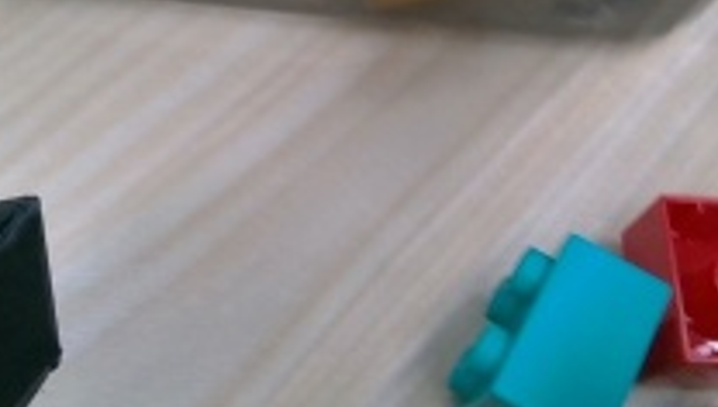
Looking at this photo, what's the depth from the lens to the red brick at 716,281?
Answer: approximately 13.8 centimeters
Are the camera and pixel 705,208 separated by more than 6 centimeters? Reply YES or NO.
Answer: YES
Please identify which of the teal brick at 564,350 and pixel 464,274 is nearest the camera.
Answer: the teal brick at 564,350
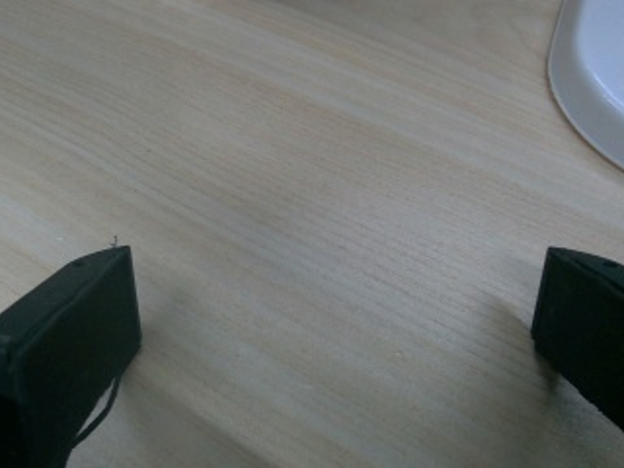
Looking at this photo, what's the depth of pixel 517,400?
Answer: approximately 9.2 centimeters
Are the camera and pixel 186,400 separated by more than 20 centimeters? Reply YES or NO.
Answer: NO
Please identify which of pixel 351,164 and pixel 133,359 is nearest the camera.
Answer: pixel 133,359
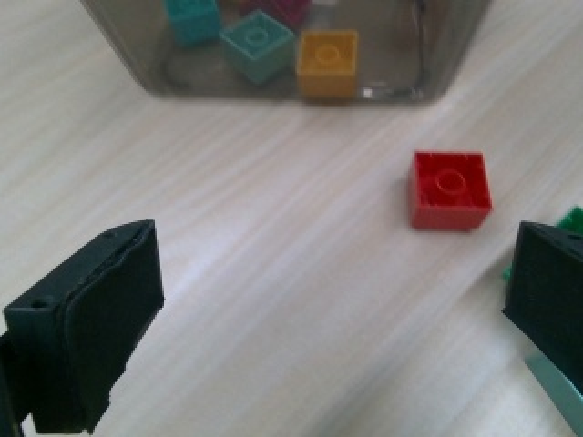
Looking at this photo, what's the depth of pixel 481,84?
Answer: approximately 23.7 centimeters
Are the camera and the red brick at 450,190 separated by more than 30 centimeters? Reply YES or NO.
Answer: NO
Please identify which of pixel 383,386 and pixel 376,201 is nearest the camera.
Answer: pixel 383,386
